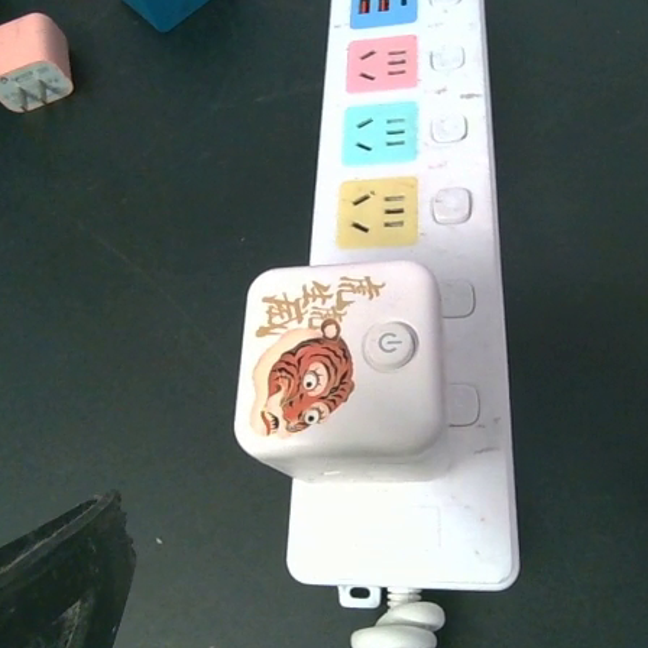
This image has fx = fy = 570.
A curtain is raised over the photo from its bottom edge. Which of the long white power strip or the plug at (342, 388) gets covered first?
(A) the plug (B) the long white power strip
(A)

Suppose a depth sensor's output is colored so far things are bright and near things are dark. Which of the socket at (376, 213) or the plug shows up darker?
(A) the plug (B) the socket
(A)

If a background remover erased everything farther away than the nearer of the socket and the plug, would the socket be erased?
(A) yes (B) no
(A)

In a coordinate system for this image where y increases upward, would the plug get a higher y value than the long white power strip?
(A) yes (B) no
(B)

